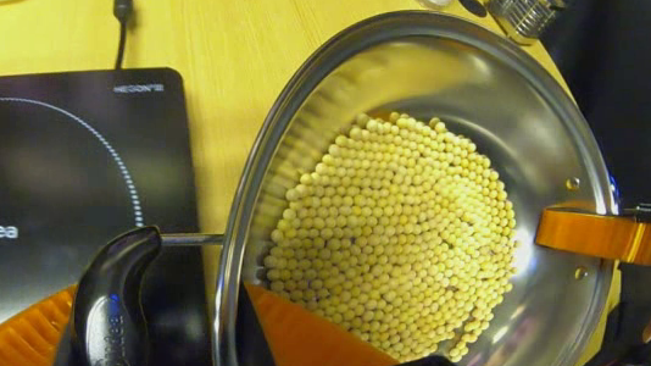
Give me the range from the camera to the spot at pixel (115, 253).
(A) 6.0 centimeters
(B) 11.0 centimeters
Answer:
(B)
What's the depth to the spot at pixel (50, 273)?
(A) 16.4 centimeters
(B) 30.2 centimeters
(C) 55.6 centimeters
Answer:
(A)
I'd like to know which is nearer the camera: the spot at pixel (76, 82) or the spot at pixel (278, 167).
(A) the spot at pixel (76, 82)
(B) the spot at pixel (278, 167)
Answer:
(B)
Ranking the spot at pixel (62, 121) and the spot at pixel (0, 186) by distance from the camera, which comes out farther?
(A) the spot at pixel (0, 186)
(B) the spot at pixel (62, 121)
Answer:
(B)
